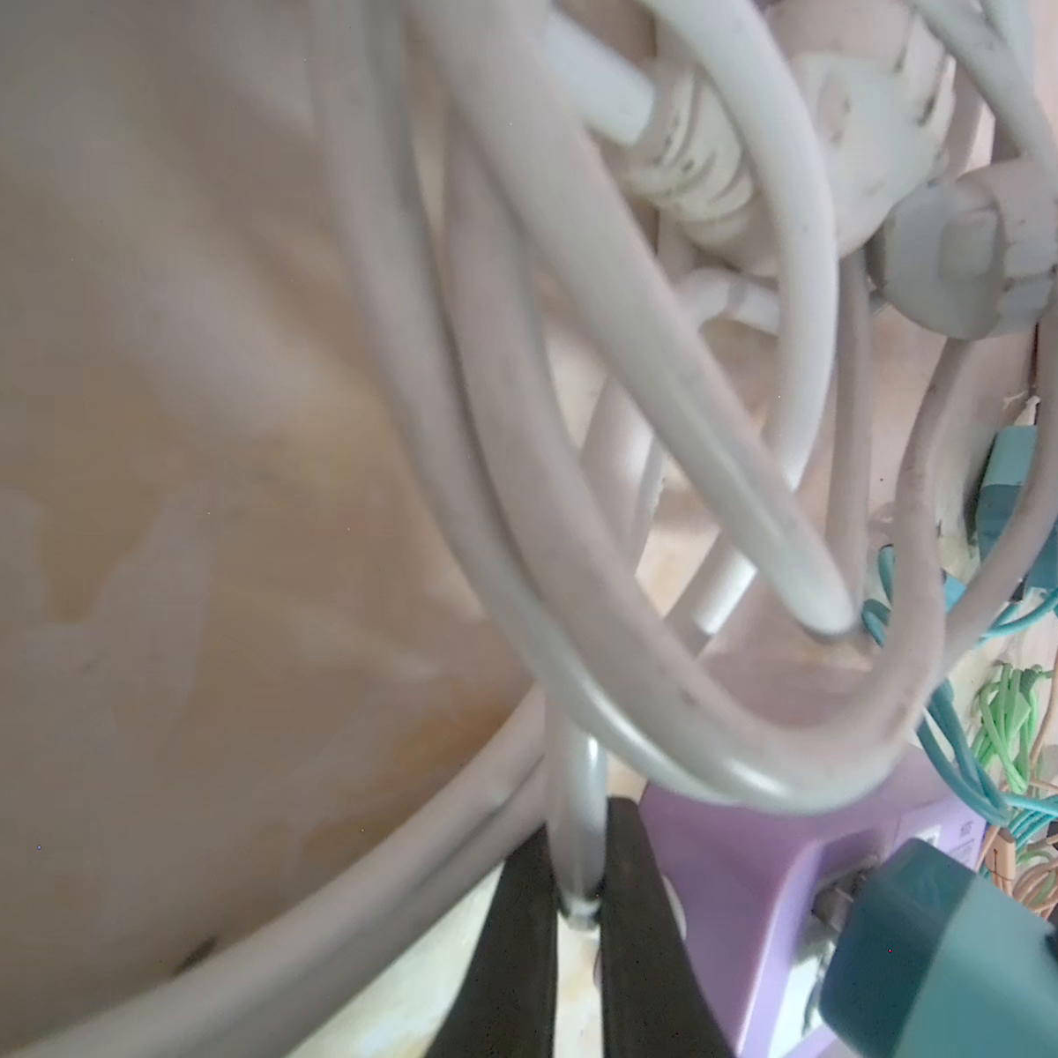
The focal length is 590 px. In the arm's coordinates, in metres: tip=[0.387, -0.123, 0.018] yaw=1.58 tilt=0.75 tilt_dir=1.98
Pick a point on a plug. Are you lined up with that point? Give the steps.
Plug: pixel (935, 954)
Where the gripper would land if it went straight down: (542, 823)
Error right in the image ≈ 0.041 m
Error up in the image ≈ -0.015 m
Image right, in the arm's axes = (cos(yaw), sin(yaw)) = (cos(1.58), sin(1.58)) = (-0.009, 1.000)
Image up, in the arm's axes = (-sin(yaw), cos(yaw)) = (-1.000, -0.009)
Move = error right × image right + error up × image up = 0.041 × (-0.009, 1.000) + (-0.015) × (-1.000, -0.009) = (0.015, 0.041) m
New position = tip + move = (0.387, -0.123) + (0.015, 0.041) = (0.402, -0.082) m
Length of the move = √(0.015² + 0.041²) = 0.044 m
Lined up (within 0.02 m)? 0.044 ≥ 0.02, so no
